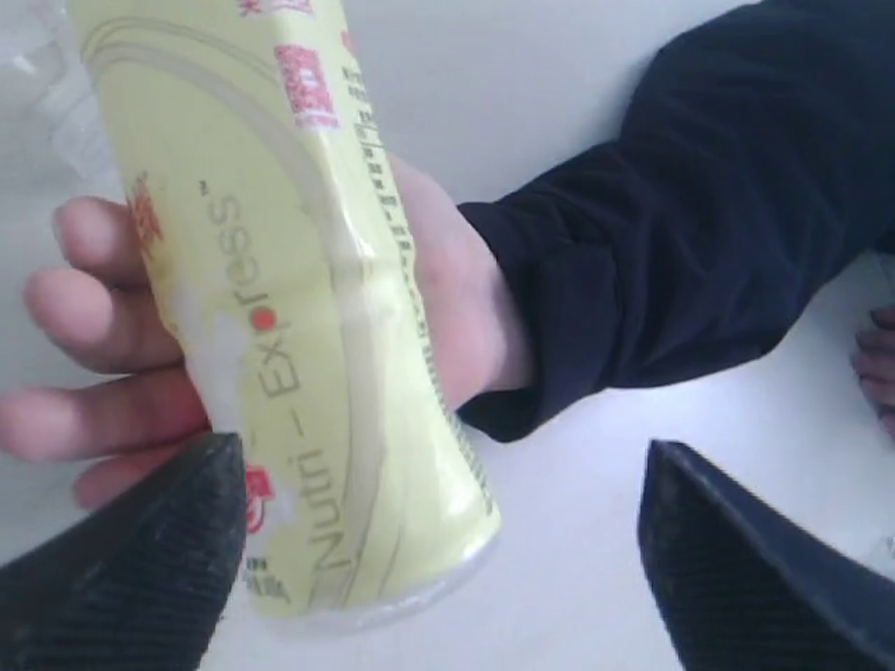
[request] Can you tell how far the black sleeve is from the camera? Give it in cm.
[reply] 27.8
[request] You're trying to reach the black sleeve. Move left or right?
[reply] right
